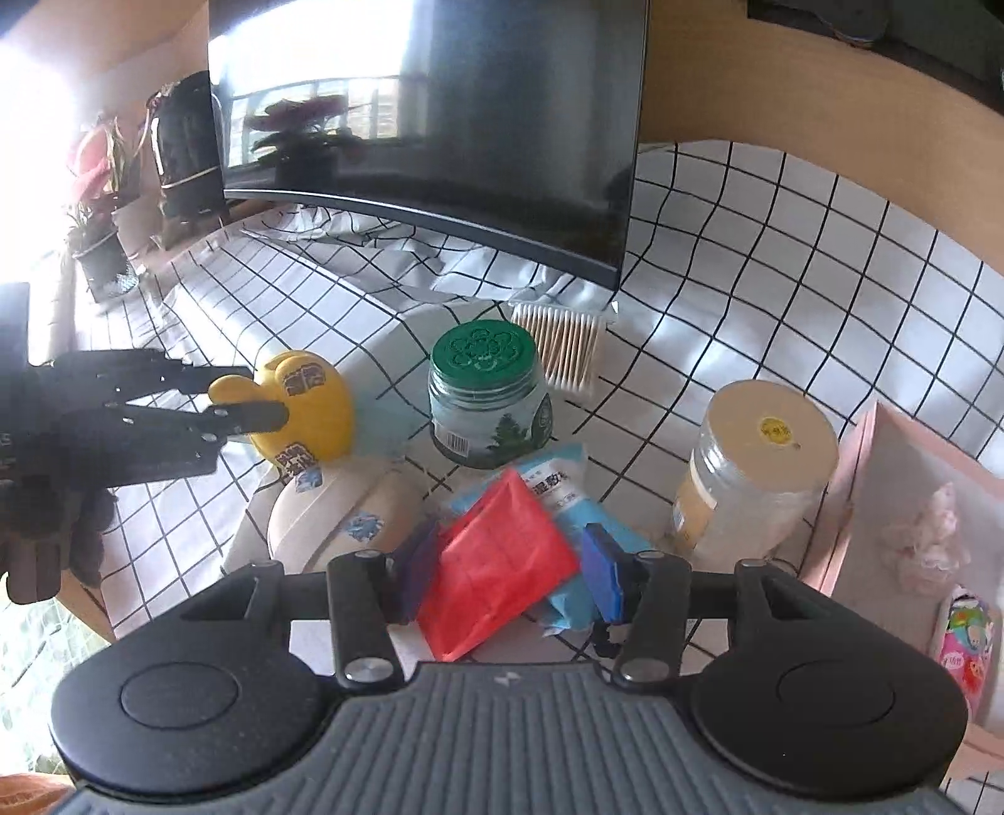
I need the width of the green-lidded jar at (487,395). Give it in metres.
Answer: I'd say 0.074 metres.
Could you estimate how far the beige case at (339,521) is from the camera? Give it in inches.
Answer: Somewhere near 9.6 inches.
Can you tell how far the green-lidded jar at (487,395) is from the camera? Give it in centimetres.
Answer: Looks like 27.0 centimetres.
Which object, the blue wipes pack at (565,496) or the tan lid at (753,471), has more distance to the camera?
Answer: Probably the blue wipes pack.
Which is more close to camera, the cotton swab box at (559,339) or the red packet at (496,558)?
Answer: The closer one is the red packet.
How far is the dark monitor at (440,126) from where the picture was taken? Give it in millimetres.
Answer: I'd say 334 millimetres.
